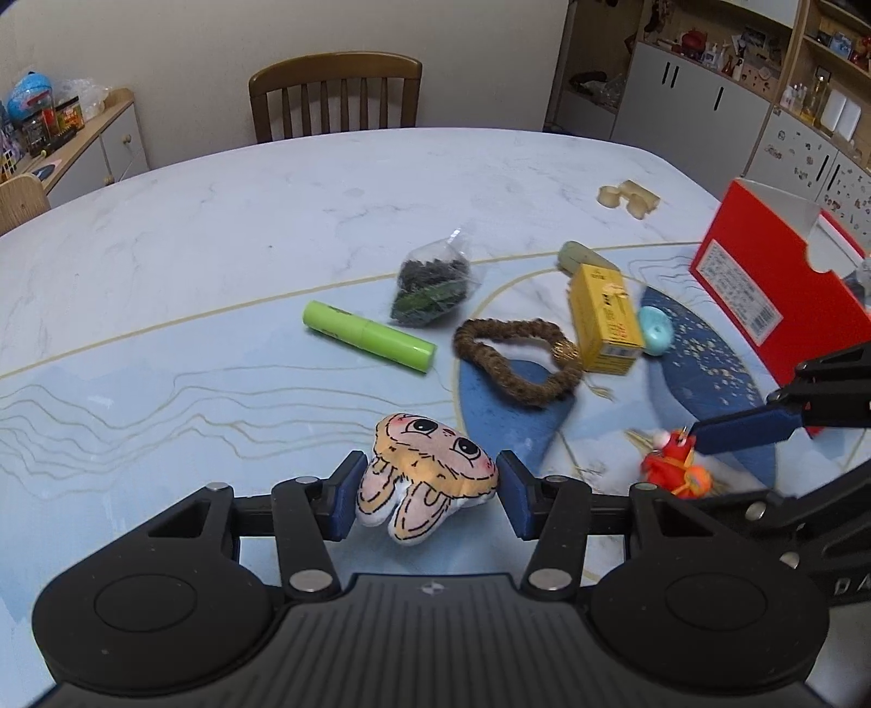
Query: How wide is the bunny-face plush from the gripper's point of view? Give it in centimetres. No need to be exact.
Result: 4
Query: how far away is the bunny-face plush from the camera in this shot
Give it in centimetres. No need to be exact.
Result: 13
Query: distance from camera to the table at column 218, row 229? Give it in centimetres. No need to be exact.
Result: 31
